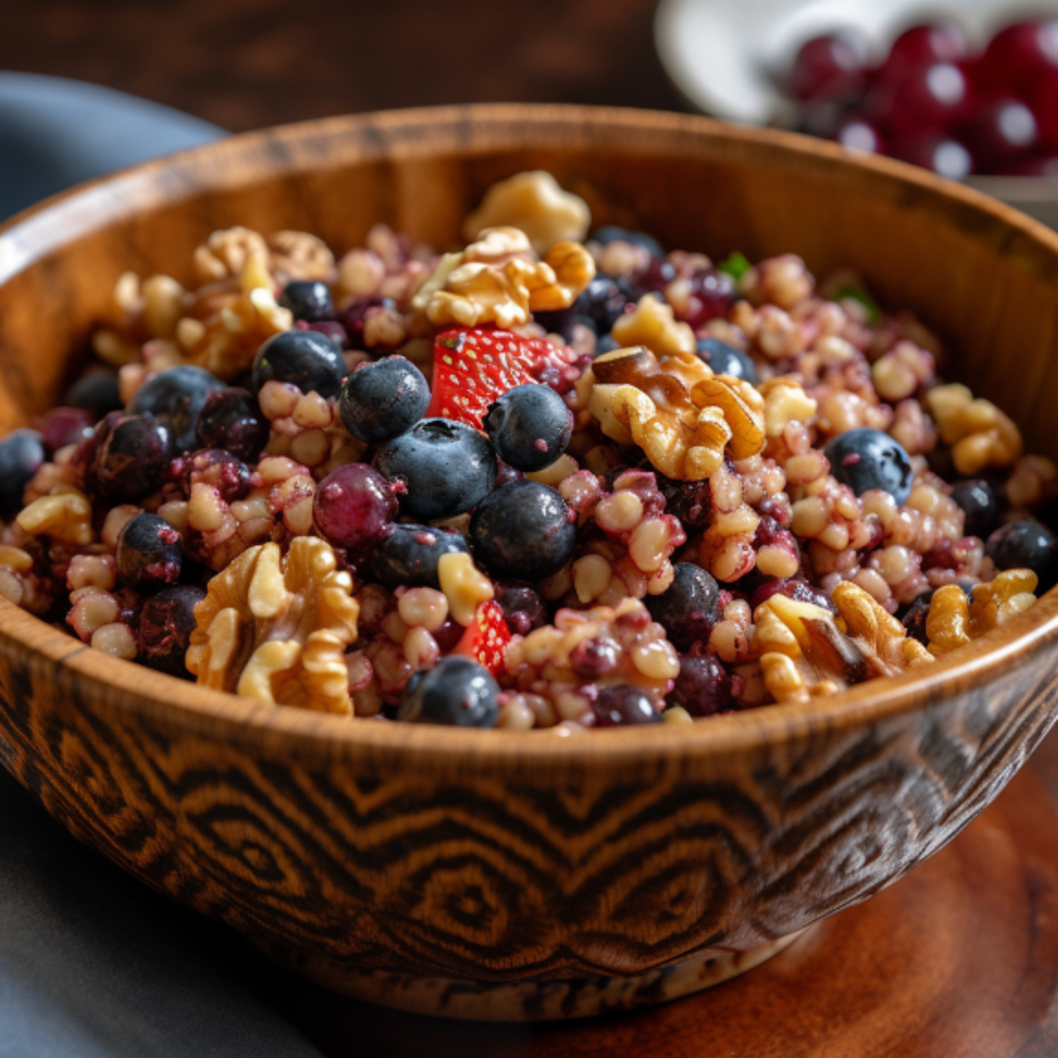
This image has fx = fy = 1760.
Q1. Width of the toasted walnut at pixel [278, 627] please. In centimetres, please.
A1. Approximately 2.2 centimetres.

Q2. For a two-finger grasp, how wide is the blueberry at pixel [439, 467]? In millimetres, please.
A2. Approximately 16 millimetres.

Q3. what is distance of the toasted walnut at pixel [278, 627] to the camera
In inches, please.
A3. Approximately 8.7 inches.

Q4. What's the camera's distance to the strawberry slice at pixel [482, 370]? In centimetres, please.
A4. Approximately 24.7 centimetres.

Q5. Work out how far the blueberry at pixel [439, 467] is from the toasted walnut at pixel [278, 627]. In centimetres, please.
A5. Approximately 3.0 centimetres.

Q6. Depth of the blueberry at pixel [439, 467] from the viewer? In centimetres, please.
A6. Approximately 22.9 centimetres.

